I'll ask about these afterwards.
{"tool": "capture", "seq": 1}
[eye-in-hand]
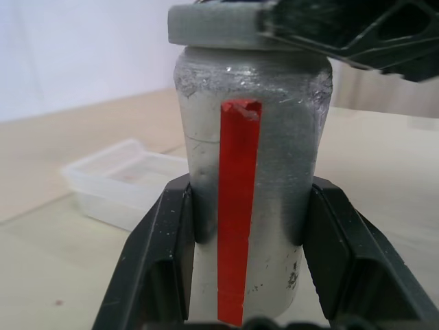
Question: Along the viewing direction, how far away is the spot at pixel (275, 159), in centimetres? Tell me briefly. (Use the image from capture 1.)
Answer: About 6.7 centimetres.

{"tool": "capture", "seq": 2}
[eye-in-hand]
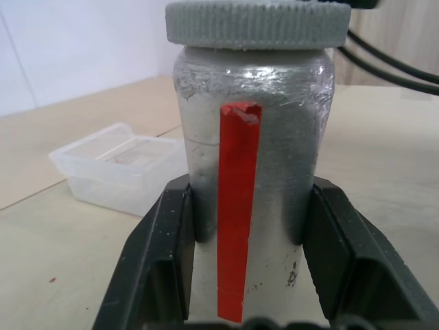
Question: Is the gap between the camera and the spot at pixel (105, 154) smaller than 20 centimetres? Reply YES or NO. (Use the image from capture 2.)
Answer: NO

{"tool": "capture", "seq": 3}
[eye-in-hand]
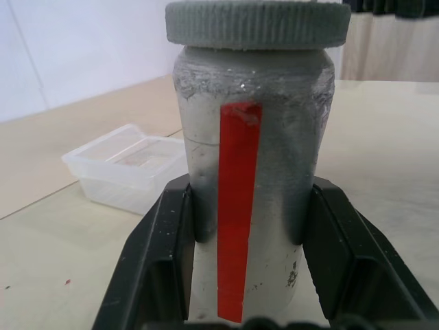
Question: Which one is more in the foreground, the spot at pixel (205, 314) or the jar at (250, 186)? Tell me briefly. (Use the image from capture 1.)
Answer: Should be the jar at (250, 186).

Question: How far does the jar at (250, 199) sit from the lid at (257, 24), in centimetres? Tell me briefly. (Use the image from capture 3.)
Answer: The distance is about 4.0 centimetres.

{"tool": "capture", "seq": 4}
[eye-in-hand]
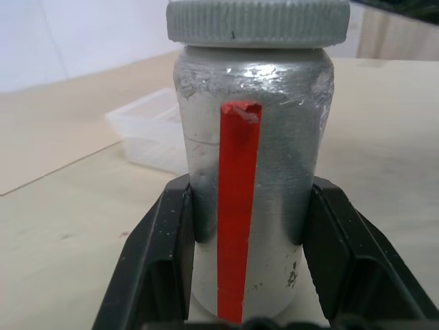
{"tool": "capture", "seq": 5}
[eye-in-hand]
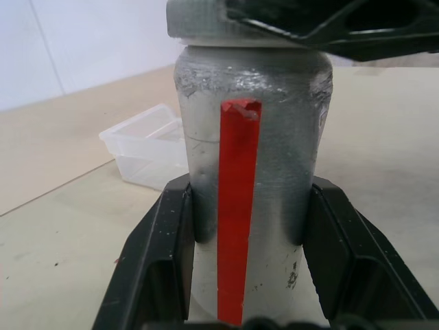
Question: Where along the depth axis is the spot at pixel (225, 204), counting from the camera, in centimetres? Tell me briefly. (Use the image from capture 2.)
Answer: I'd say 7.0 centimetres.

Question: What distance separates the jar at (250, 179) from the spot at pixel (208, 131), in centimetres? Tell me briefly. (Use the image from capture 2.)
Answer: Best guess: 1.6 centimetres.

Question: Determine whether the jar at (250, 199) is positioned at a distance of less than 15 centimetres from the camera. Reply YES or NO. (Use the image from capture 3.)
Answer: YES

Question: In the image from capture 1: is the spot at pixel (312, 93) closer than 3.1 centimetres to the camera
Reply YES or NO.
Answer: NO

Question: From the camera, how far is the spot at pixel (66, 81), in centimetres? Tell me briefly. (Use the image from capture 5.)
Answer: The depth is 57.3 centimetres.

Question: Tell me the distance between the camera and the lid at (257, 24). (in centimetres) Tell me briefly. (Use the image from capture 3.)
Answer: It's roughly 5.5 centimetres from the lens.

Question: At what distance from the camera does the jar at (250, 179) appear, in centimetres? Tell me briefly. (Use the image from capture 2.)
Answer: About 6.6 centimetres.

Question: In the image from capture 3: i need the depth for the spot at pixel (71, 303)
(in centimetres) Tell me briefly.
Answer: 14.6 centimetres from the camera.

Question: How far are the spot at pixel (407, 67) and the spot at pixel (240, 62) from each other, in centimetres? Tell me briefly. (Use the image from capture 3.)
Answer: roughly 96.5 centimetres

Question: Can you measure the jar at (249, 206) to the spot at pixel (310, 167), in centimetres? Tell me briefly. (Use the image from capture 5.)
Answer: I'd say 2.0 centimetres.

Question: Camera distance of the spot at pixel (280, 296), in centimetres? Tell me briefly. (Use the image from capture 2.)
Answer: Somewhere near 9.3 centimetres.

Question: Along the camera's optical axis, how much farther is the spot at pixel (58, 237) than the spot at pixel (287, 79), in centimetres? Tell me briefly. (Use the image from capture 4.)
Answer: 10.4 centimetres more distance.

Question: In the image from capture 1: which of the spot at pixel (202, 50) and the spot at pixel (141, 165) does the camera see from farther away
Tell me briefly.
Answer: That's the spot at pixel (141, 165).

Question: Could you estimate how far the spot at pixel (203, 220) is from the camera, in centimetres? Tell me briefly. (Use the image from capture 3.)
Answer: I'd estimate 8.5 centimetres.

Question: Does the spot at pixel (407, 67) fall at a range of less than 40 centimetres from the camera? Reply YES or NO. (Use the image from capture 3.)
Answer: NO

